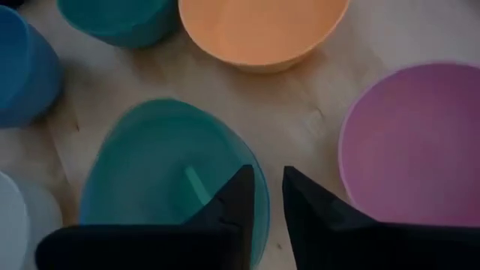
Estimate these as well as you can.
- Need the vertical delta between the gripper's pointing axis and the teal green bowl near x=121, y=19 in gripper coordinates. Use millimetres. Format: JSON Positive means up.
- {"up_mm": 89}
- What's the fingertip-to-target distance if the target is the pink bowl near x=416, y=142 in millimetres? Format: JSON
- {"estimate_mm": 198}
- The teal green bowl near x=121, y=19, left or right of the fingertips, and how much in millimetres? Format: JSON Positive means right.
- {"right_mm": -170}
